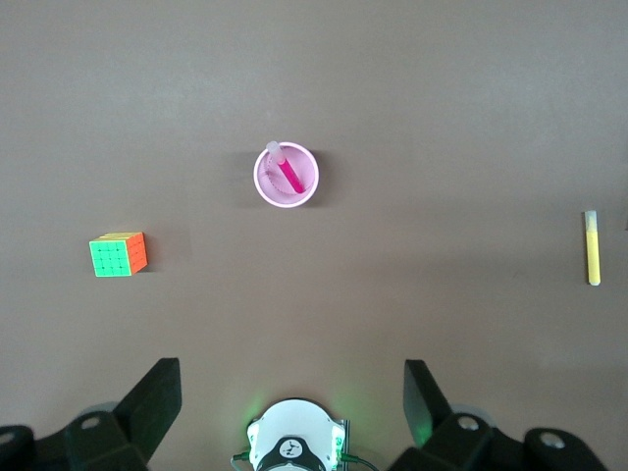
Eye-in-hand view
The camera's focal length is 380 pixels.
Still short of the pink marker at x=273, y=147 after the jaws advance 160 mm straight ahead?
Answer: Yes.
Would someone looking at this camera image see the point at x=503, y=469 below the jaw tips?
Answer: Yes.
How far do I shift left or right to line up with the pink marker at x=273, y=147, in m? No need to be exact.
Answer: Left 0.05 m.
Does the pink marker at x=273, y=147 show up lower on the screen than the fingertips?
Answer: No.
